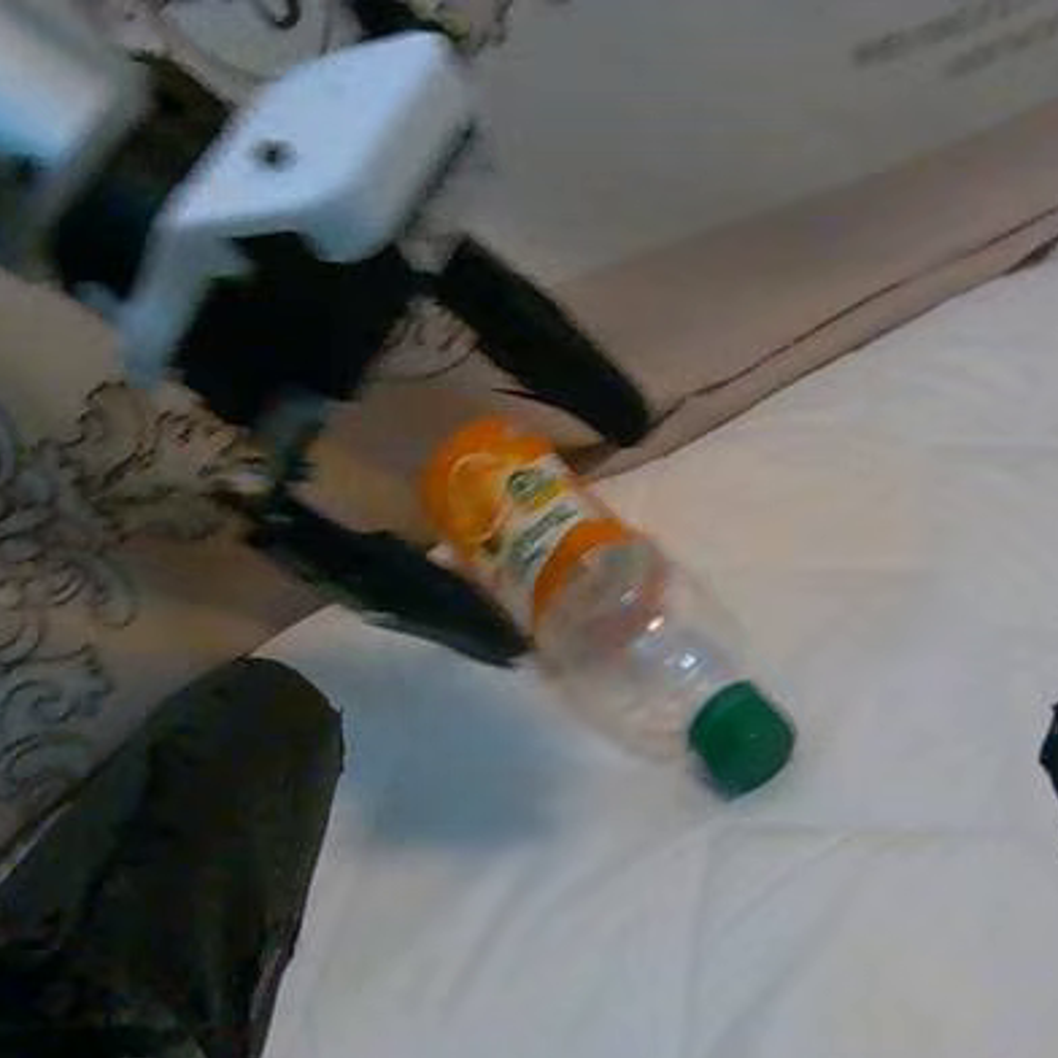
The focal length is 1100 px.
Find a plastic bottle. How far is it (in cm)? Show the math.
Position in the image: (635, 646)
Endpoints: (545, 672), (662, 556)
Span in pixels = sqrt((662 - 545)**2 + (672 - 556)**2) = 165 px
Physical span ~ 5.8 cm
Depth = focal length * physical span / span in pixels = 1100 * 5.8 / 165 = 38.7 cm
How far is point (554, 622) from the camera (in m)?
0.370
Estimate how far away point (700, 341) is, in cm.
52.3
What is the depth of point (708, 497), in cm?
46.1
